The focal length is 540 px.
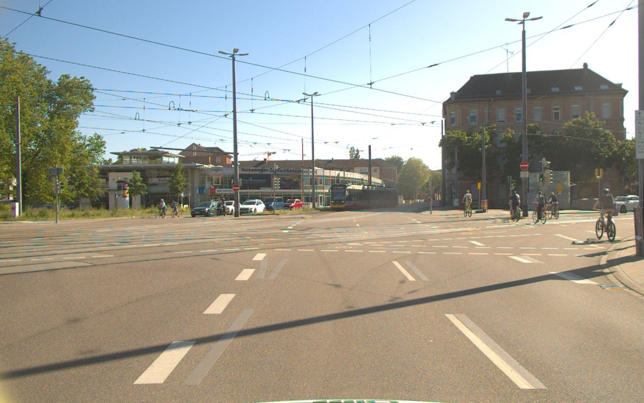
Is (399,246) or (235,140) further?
(235,140)

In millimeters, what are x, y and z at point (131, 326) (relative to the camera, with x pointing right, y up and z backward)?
(-2465, -1545, -6834)

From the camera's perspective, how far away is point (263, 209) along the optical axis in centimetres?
5842

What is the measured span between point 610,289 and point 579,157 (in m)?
66.0

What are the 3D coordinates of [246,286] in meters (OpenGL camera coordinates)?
(-1.48, -1.54, -9.85)

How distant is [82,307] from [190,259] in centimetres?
562

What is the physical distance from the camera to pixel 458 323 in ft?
23.2

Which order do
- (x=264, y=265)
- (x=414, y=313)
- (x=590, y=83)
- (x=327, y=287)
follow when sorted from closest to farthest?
(x=414, y=313) → (x=327, y=287) → (x=264, y=265) → (x=590, y=83)

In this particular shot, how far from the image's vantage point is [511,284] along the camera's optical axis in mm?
10309

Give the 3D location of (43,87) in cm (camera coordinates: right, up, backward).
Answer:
(-3520, 1312, -6723)

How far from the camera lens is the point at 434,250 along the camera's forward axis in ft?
53.1

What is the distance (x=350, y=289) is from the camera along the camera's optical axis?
968 centimetres

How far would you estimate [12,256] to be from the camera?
15064mm

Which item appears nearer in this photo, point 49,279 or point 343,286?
point 343,286

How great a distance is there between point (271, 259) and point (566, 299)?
7.18m

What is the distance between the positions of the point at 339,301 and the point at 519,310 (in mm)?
2696

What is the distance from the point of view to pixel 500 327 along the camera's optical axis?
6907 millimetres

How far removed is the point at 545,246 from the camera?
17.7 metres

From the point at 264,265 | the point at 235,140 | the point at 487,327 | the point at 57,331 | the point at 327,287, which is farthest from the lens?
the point at 235,140

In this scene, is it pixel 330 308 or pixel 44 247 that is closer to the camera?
pixel 330 308

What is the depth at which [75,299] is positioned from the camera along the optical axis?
8608mm

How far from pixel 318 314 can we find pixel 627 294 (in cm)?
560

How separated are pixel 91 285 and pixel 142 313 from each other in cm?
283
